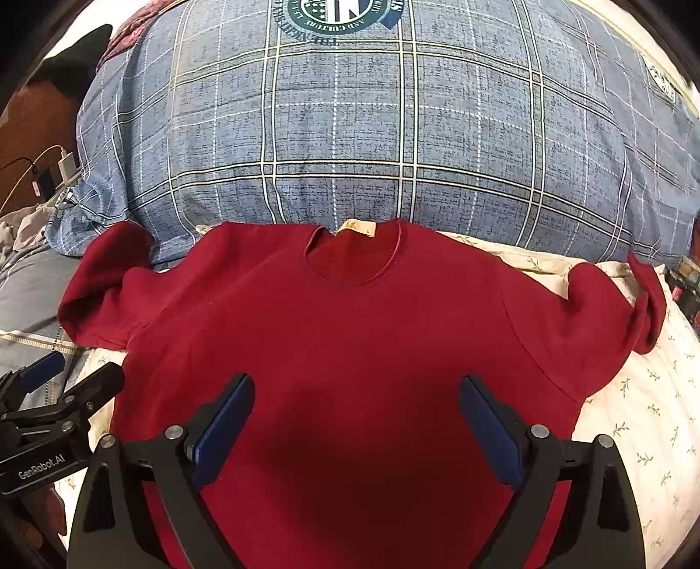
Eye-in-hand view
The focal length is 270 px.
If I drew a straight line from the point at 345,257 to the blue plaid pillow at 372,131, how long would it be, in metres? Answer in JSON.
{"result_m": 0.138}
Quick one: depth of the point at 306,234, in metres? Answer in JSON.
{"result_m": 0.292}
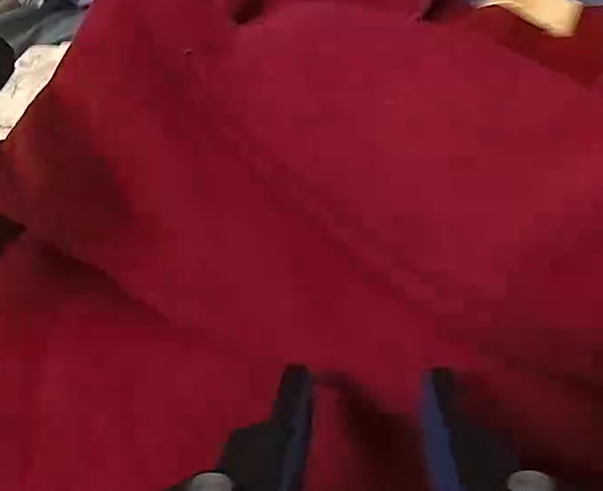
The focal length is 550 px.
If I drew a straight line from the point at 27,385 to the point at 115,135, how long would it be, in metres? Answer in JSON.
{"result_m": 0.094}
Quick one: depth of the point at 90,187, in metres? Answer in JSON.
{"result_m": 0.191}
